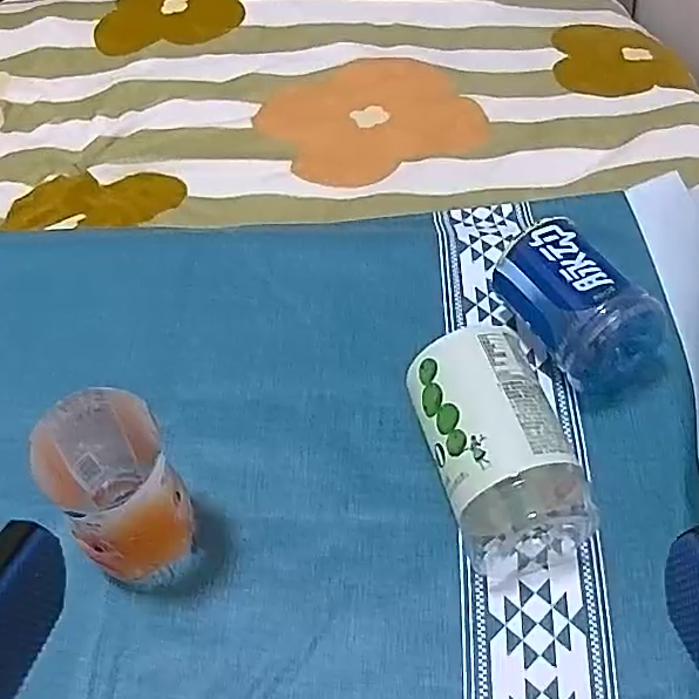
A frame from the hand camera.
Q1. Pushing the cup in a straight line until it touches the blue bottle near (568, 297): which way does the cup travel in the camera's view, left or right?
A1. Right

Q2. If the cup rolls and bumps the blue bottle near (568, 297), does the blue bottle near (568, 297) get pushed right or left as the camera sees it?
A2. Right

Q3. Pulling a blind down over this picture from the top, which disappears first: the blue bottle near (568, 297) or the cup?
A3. The blue bottle

